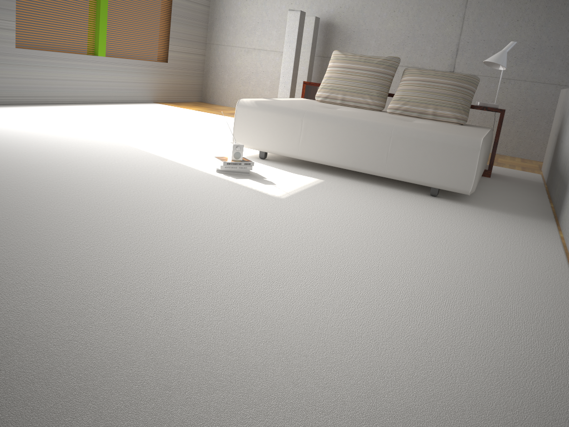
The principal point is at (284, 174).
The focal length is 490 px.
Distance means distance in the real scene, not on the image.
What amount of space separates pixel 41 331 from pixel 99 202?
1313 millimetres

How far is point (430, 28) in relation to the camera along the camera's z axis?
292 inches

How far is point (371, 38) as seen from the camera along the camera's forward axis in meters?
7.82

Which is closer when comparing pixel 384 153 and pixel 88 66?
pixel 384 153

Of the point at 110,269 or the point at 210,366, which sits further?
the point at 110,269

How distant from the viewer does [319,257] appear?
2.33m

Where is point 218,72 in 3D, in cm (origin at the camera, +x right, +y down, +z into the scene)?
(-122, -188, 910)

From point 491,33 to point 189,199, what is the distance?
586cm

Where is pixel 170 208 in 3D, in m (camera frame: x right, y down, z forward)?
(-0.64, 0.19, 2.76)

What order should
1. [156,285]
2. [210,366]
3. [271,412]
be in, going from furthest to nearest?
1. [156,285]
2. [210,366]
3. [271,412]

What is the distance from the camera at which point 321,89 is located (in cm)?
547

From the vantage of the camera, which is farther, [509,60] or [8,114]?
[509,60]

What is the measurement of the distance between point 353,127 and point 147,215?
79.4 inches

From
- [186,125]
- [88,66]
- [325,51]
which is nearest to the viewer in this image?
[186,125]

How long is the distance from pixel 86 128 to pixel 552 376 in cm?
456

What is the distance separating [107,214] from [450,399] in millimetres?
1841

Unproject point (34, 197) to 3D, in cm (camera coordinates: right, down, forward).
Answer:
(-135, 13, 265)

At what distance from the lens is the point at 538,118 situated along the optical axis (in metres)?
6.99

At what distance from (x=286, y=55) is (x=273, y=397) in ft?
21.7

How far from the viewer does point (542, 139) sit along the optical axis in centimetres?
700

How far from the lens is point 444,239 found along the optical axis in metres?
2.85

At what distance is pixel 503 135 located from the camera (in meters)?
7.21

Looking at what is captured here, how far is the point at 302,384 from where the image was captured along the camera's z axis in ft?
4.51
